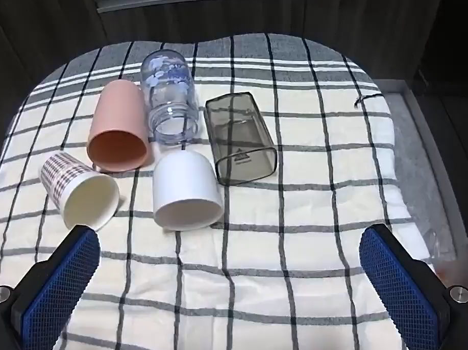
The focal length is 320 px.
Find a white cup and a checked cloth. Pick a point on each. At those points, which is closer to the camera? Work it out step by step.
White cup: at (186, 188), depth ≈ 28.8 cm
Checked cloth: at (248, 333), depth ≈ 25.4 cm
Compare the depths: 25.4 < 28.8
Closer to the camera: checked cloth
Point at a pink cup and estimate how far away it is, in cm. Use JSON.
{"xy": [126, 103], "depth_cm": 36.9}
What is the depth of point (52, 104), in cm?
47.0
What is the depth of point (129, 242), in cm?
32.2
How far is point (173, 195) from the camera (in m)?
0.284
